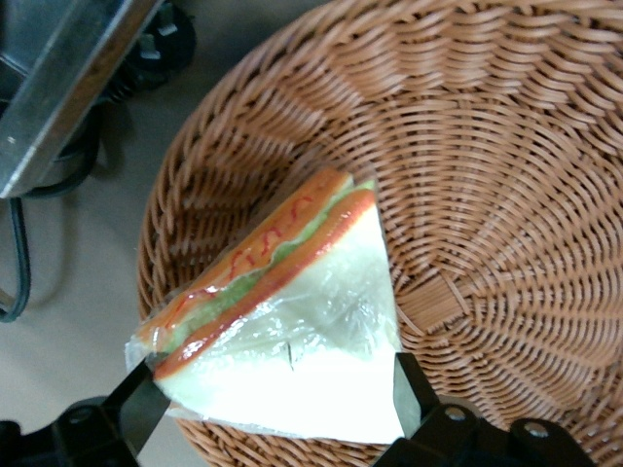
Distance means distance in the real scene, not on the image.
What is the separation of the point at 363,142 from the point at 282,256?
0.083 m

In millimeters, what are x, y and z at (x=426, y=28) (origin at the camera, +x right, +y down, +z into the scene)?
(44, -82, 146)

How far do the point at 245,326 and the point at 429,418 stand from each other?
0.067 metres

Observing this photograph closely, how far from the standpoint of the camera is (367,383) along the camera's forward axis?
0.153 meters

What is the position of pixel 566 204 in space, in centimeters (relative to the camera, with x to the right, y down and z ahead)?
(12.3, -1.7, 18.3)

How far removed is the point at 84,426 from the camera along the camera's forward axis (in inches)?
3.97

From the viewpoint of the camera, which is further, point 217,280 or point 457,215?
point 457,215

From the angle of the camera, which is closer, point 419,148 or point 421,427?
point 421,427

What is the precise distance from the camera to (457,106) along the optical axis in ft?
0.599

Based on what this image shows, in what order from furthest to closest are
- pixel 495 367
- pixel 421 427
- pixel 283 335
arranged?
pixel 495 367 > pixel 283 335 > pixel 421 427

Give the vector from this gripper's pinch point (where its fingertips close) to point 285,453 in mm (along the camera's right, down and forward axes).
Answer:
(-5, 77, 62)

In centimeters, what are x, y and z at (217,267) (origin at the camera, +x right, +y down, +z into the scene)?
(-3.8, 1.1, 14.8)

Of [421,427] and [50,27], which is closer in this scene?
[421,427]

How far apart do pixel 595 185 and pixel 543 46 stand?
0.077 metres

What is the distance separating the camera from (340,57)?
15.3 centimetres

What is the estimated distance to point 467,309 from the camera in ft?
0.662

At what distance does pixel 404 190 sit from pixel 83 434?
15.9cm

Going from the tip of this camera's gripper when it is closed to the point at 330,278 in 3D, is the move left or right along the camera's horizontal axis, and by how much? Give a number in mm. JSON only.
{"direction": "right", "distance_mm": 18}

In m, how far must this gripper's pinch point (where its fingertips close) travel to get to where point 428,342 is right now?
0.091

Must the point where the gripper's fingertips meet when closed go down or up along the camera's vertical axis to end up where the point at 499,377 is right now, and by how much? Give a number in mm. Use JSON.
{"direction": "down", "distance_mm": 27}

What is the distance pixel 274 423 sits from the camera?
152 millimetres

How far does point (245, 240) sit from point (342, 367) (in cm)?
6.3

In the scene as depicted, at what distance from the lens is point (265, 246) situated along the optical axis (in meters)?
0.144

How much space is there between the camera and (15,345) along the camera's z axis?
10.62 inches

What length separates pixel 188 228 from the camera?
0.599 feet

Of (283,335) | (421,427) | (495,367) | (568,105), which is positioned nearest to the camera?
(421,427)
